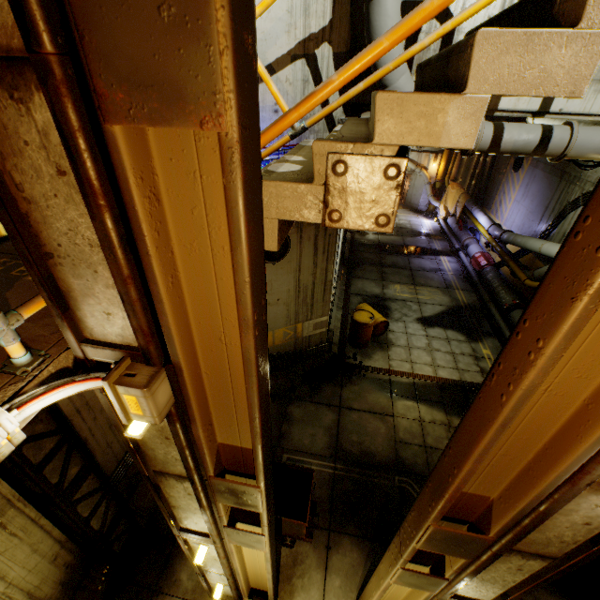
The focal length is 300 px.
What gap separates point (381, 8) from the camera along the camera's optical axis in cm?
411

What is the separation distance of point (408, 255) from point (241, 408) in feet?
53.9

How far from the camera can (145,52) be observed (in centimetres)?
88

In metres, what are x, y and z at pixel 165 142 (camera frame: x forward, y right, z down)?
(1.20, -0.54, -0.63)

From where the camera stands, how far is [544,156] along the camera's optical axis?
5.24 metres

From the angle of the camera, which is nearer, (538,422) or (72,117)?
(72,117)

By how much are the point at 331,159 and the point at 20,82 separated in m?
1.34

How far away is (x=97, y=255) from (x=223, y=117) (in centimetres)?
99

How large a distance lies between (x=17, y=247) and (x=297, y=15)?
549 centimetres

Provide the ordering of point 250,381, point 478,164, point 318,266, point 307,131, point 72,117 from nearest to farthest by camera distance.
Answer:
point 72,117, point 250,381, point 307,131, point 318,266, point 478,164

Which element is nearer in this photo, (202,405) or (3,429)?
(3,429)

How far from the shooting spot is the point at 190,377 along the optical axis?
182 cm

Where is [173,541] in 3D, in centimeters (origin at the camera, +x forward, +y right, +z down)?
(597, -251, 480)

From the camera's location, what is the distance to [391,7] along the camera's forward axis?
13.5 ft

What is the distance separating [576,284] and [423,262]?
16.2 meters

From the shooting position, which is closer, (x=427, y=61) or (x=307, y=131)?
(x=427, y=61)

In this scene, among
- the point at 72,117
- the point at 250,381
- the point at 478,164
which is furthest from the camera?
the point at 478,164

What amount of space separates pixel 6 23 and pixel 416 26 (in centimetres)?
164

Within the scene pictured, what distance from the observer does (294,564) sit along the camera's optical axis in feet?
18.8

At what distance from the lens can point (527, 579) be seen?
2.63m

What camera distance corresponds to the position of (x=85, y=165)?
1153 millimetres

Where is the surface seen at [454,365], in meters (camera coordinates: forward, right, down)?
(10.12, 5.20, 2.20)

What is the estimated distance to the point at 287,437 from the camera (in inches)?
308
